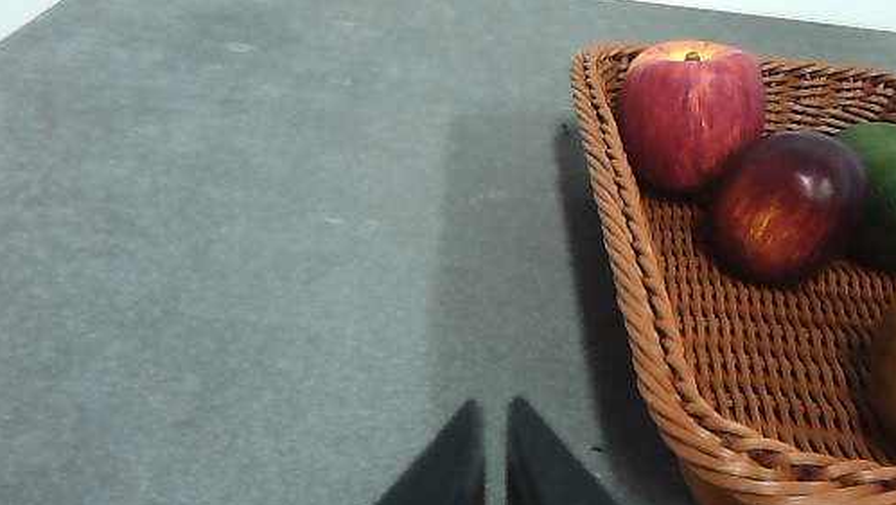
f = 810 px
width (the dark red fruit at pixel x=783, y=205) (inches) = 2.2
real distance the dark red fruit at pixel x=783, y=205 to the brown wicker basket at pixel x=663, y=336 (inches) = 4.6
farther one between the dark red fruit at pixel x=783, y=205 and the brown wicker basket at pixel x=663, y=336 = dark red fruit
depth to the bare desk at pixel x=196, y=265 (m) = 0.330
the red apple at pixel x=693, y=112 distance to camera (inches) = 14.4
